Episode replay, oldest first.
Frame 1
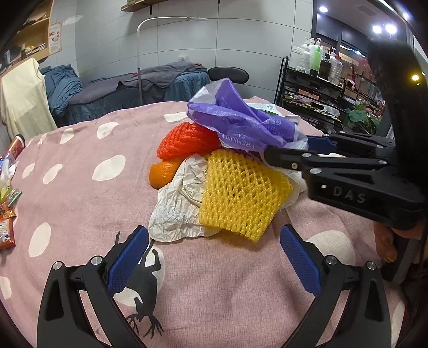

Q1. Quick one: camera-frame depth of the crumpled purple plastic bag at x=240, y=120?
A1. It's roughly 148 millimeters from the lens.

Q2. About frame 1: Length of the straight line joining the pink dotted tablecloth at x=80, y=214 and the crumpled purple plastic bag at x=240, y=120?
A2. Roughly 236 millimeters in a straight line.

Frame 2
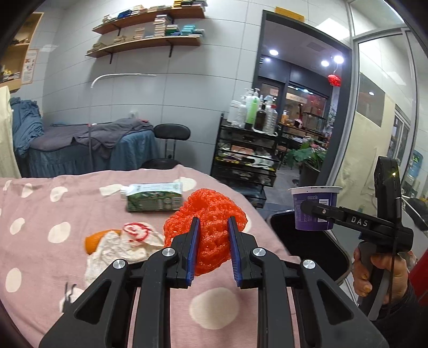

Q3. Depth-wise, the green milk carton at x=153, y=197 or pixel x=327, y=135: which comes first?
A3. The green milk carton at x=153, y=197, I think.

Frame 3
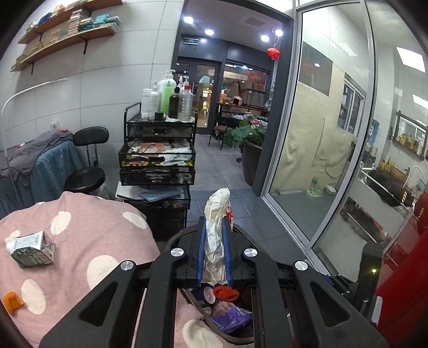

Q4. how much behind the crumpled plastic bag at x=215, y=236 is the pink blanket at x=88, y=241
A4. My estimate is 111 millimeters.

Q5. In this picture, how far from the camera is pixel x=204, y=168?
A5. I'd estimate 2536 millimeters.

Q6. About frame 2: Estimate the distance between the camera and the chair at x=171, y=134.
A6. About 1268 millimeters.

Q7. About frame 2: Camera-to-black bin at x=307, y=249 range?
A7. Close to 476 millimeters.

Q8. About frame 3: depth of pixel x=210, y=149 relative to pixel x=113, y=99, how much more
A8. It's 2411 millimeters farther away.

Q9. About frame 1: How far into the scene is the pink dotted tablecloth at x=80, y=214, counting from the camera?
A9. Looks like 167 millimeters.

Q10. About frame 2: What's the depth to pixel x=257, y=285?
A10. The camera is 63 millimeters from pixel x=257, y=285.

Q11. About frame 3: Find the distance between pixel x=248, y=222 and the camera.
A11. About 1384 millimeters.

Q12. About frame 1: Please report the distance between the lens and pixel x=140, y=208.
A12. 176 millimeters, roughly.

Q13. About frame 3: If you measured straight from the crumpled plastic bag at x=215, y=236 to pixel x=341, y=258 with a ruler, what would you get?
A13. About 1248 millimeters.

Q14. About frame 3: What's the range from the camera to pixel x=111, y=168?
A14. 1176 millimeters from the camera.

